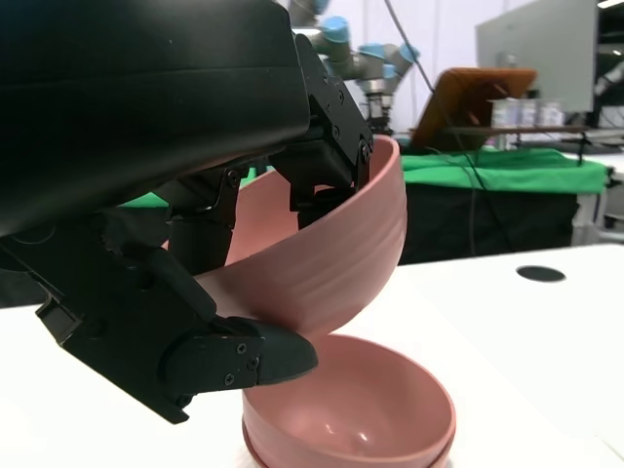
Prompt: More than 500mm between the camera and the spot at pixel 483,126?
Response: Yes.

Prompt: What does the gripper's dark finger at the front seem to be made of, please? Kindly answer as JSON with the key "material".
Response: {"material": "black plastic or metal"}

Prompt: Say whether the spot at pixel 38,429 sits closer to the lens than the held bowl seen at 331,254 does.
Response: No.

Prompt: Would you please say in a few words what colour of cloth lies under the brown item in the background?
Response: Green cloth

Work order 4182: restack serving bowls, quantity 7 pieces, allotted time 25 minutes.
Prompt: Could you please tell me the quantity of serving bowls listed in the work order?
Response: 7 pieces

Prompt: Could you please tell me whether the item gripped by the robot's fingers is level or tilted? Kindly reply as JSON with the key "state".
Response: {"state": "tilted"}

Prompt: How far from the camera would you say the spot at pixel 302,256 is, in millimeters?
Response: Approx. 119mm.

